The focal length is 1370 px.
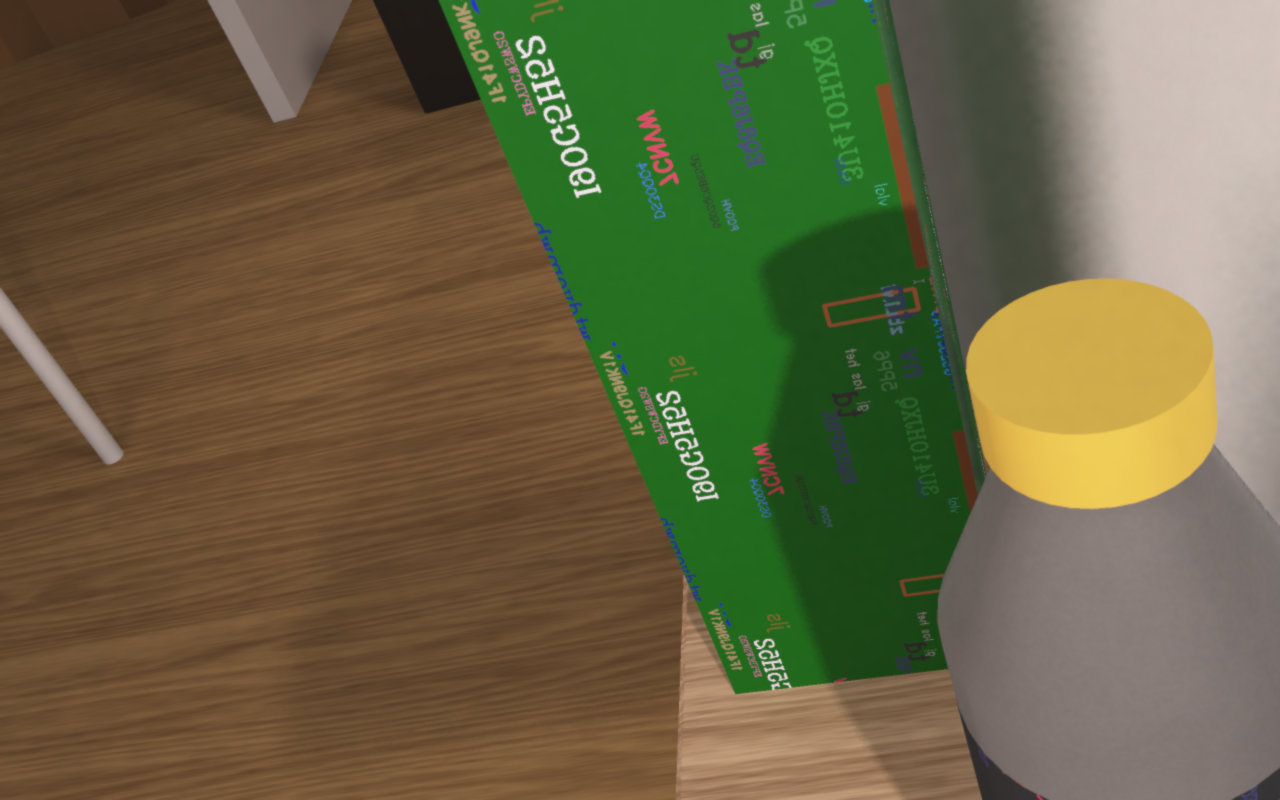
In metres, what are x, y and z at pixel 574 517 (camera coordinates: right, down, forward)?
(-0.071, 0.127, 1.478)

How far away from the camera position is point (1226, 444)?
27.5cm

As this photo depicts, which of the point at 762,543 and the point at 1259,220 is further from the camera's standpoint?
the point at 762,543

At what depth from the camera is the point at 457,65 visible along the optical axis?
7.509ft

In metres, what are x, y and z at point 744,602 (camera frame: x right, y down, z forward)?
(0.025, 0.049, 0.330)

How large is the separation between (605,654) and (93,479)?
2.843 feet

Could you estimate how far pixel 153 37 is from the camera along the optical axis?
3.103 meters

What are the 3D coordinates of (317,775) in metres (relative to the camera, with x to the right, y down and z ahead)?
(-0.310, 0.360, 1.317)

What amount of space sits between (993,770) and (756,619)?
0.412 feet

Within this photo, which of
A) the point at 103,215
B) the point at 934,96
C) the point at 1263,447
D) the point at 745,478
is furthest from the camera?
the point at 103,215

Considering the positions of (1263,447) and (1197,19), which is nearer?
(1197,19)

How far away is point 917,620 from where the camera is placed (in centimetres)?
32.9

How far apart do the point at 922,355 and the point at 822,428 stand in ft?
0.092

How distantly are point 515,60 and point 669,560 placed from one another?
1.170 meters

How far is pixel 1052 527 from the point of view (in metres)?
0.180

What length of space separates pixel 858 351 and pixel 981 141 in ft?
0.231

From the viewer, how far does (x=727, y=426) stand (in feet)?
0.959

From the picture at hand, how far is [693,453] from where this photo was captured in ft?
0.979

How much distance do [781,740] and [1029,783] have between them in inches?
5.61

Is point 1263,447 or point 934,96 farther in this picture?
point 934,96

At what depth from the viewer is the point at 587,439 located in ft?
5.151

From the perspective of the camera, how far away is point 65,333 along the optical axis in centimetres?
215.8

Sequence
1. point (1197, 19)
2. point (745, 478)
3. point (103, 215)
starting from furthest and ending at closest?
point (103, 215), point (745, 478), point (1197, 19)
